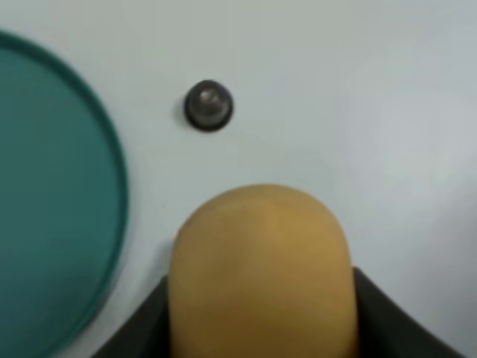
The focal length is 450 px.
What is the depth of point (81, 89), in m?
0.313
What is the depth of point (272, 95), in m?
0.336
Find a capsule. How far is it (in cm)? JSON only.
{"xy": [209, 105], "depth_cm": 31.3}
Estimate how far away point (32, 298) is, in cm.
29.5
